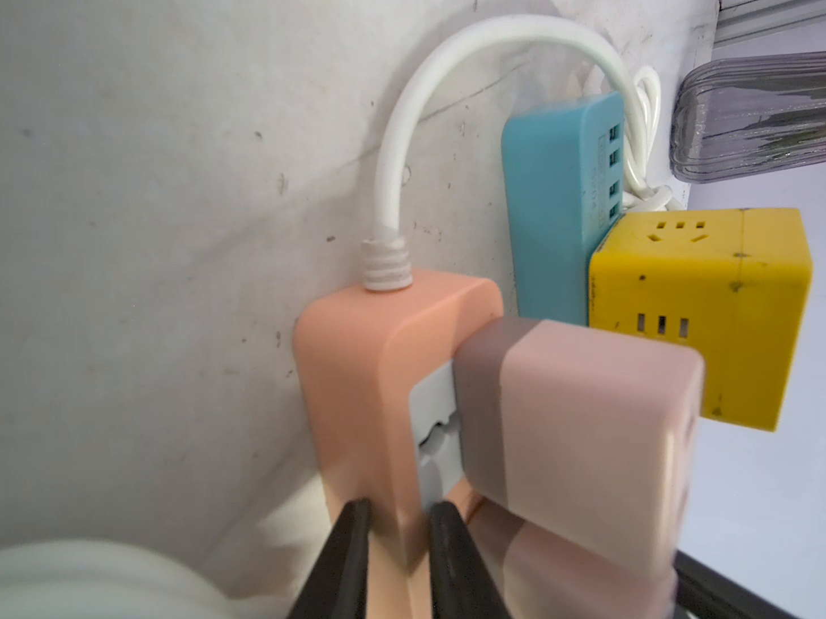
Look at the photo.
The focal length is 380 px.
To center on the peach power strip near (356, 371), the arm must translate left.
